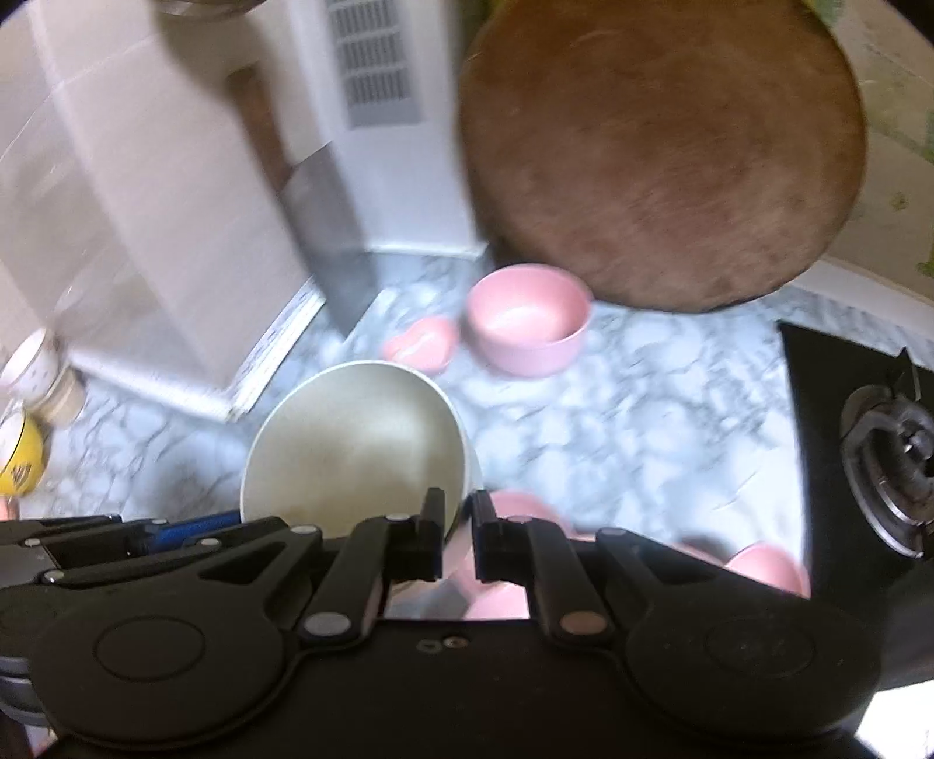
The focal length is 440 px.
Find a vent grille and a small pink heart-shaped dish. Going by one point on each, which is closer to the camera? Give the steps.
Vent grille: at (380, 65), depth ≈ 29.9 cm
Small pink heart-shaped dish: at (424, 345), depth ≈ 42.8 cm
Comparison: 29.9 < 42.8
Closer to the camera: vent grille
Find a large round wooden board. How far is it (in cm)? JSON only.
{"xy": [660, 158], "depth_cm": 29.4}
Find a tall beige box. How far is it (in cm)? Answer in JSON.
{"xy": [152, 234], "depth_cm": 23.1}
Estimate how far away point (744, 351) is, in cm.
39.0
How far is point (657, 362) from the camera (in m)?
0.395
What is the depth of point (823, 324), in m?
0.398
